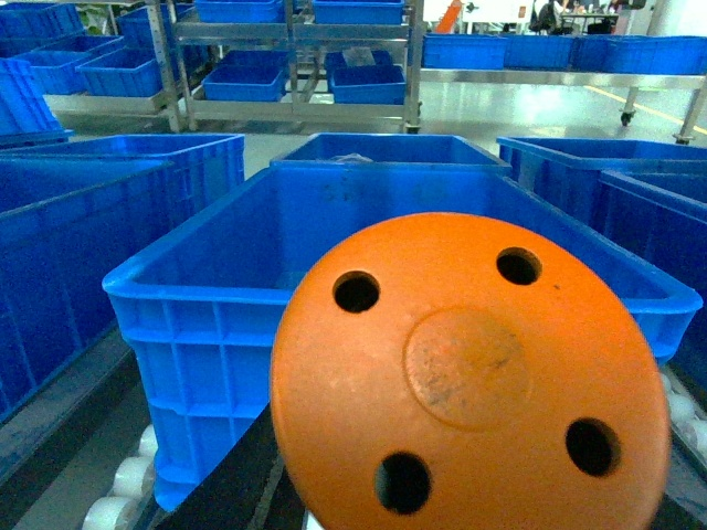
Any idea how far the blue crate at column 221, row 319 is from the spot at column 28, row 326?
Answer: Approximately 266 mm
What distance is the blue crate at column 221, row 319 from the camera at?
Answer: Approximately 228 mm
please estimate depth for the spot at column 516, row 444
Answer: Approximately 65 mm
